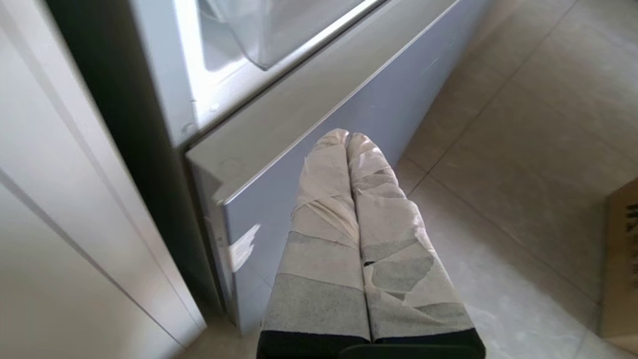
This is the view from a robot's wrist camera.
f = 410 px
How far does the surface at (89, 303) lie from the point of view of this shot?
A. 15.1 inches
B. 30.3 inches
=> A
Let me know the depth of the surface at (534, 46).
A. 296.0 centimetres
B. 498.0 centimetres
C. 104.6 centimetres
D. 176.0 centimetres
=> D
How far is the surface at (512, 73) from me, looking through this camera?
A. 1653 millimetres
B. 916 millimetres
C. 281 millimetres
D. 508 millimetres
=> A
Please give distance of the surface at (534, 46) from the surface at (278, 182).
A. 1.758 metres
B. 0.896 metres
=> A
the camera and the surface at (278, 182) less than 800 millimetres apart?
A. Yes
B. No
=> A
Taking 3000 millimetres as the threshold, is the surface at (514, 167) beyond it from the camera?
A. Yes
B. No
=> B
